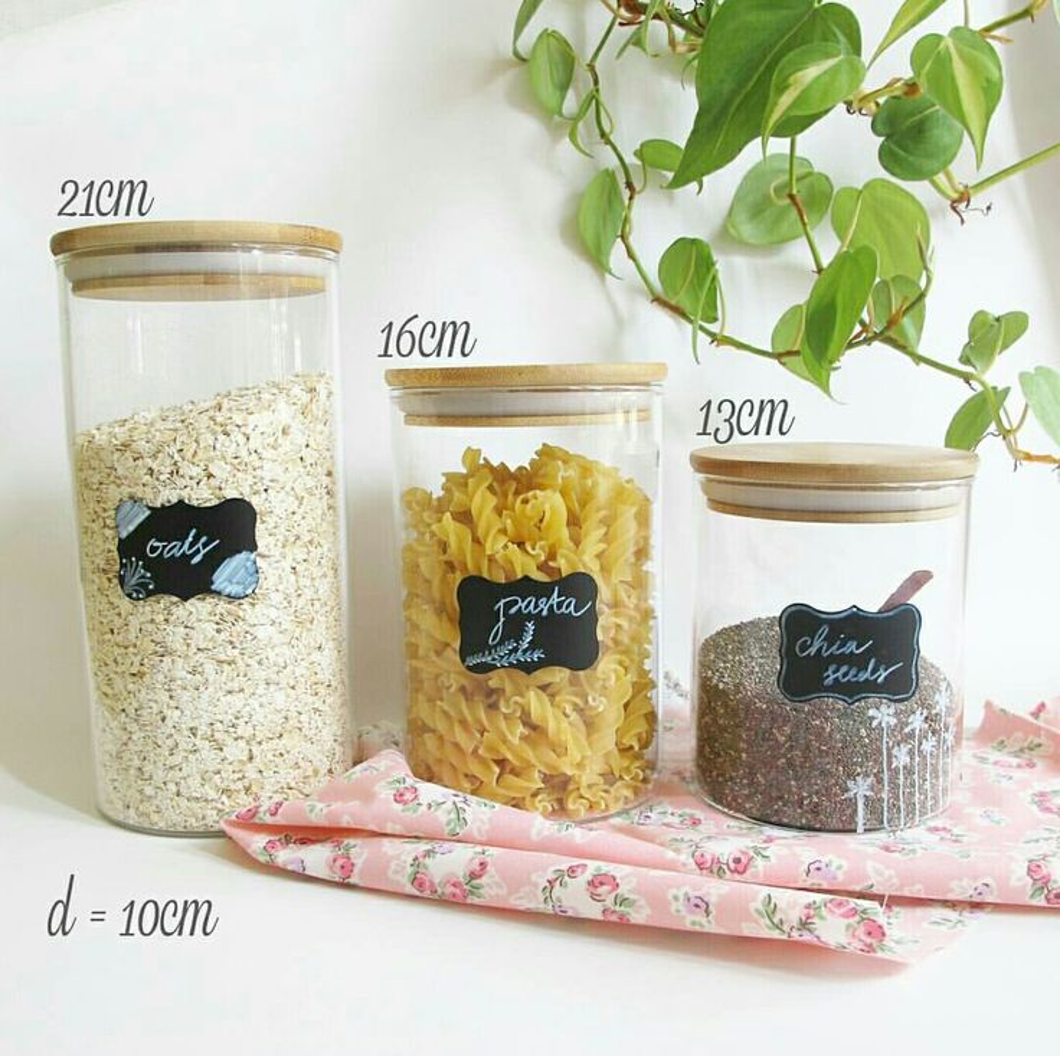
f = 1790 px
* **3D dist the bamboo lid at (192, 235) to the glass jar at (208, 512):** 95 millimetres
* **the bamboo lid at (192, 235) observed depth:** 610 millimetres
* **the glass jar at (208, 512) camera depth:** 619 millimetres
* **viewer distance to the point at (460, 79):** 733 millimetres
